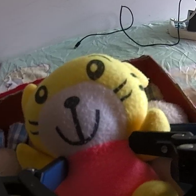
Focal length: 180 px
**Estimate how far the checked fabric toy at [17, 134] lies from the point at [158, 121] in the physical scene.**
In the real scene, the point at [158, 121] and the checked fabric toy at [17, 134] are separated by 18.5 cm, point to point.

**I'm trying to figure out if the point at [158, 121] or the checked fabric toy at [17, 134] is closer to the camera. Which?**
Between the checked fabric toy at [17, 134] and the point at [158, 121], the nearer to the camera turns out to be the point at [158, 121].

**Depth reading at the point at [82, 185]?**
The z-distance from the camera to the point at [82, 185] is 12.2 cm.

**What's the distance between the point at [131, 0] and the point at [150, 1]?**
The 3D distance between the point at [131, 0] and the point at [150, 1] comes to 7.8 cm.

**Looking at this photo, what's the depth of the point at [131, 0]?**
Measured from the camera, the point at [131, 0] is 56.5 cm away.

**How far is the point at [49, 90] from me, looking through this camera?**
The camera sees the point at [49, 90] at a depth of 14.8 cm.

